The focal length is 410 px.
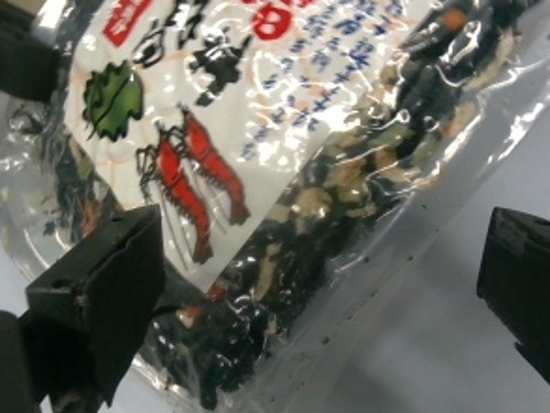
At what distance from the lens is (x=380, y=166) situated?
0.359 feet

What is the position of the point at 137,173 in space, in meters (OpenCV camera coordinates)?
(-0.045, -0.011, 0.135)

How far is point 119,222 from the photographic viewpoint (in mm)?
88

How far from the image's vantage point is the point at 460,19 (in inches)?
4.21

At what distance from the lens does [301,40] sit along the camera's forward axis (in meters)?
0.119

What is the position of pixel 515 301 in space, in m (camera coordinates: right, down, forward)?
(0.048, 0.019, 0.080)

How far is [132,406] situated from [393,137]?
0.128 m

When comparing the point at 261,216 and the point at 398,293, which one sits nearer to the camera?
the point at 261,216

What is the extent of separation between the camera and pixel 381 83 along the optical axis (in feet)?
0.362

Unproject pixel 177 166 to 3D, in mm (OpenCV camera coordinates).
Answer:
(-30, -13, 128)

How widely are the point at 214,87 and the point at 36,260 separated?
0.358ft

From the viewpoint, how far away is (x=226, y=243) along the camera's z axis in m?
0.120

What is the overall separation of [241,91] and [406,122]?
0.048 metres

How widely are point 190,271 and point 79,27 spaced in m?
0.099

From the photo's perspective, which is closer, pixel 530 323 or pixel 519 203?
pixel 530 323

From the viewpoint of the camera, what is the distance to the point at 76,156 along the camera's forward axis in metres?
0.149

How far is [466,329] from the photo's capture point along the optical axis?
139mm

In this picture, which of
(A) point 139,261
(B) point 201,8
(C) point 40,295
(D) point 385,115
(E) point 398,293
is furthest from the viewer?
(E) point 398,293

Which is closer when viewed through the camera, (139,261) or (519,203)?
(139,261)

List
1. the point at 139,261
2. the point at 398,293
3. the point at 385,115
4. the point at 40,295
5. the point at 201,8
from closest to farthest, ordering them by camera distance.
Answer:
the point at 40,295 < the point at 139,261 < the point at 385,115 < the point at 201,8 < the point at 398,293

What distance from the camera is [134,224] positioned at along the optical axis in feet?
0.280

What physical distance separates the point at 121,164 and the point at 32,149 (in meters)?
0.053

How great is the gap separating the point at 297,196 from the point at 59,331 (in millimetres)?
67
